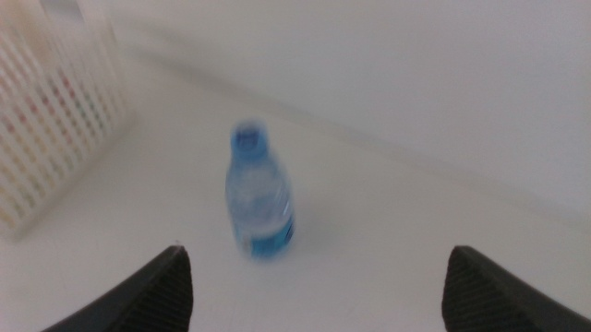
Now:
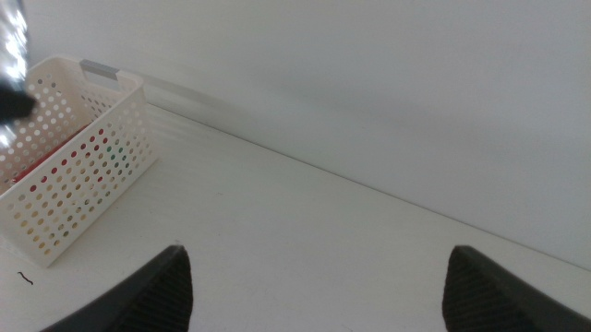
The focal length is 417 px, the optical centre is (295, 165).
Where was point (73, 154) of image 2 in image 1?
[33, 111]
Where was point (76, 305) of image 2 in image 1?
[47, 282]
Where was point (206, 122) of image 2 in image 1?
[190, 79]
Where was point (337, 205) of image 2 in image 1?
[337, 166]
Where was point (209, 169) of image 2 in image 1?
[194, 130]
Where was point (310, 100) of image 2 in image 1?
[306, 47]
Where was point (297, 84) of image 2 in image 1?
[290, 28]
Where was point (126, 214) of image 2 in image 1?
[102, 181]
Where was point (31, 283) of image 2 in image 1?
out of view
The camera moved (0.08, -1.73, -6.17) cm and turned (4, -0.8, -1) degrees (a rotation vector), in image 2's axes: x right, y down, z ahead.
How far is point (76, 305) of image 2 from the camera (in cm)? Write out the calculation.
Match in image 1: (47, 282)
Lens distortion: small
Corrected for the turn = (47, 282) rotated by (-4, 0.8, 1) degrees = (47, 309)
Parallax in x = 47 - 76 = -29 px
Pixels from centre = 47 - 295 = -248 px
Depth = (focal length * move right - pixels from centre * move ahead) / parallax = (417 * 0.08 - (-248) * (-6.17)) / (-29) = (33.36 - 1530.16) / (-29) = -1496.8 / (-29) = 51.6 cm
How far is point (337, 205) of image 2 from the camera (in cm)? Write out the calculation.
Match in image 1: (337, 166)
Lens distortion: small
Corrected for the turn = (337, 166) rotated by (-4, 0.8, 1) degrees = (343, 196)
Parallax in y = 196 - 205 = -9 px, too small to triangulate
Depth by eye ≈ 61.8 cm
